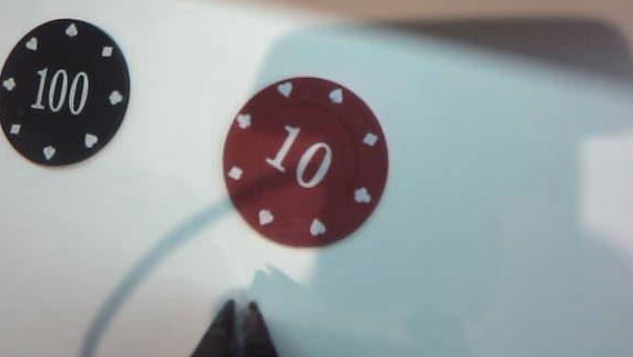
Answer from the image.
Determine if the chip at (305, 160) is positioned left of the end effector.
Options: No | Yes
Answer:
No
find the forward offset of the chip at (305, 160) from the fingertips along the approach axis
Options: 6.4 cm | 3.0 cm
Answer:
3.0 cm
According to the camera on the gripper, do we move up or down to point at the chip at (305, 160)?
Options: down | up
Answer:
up
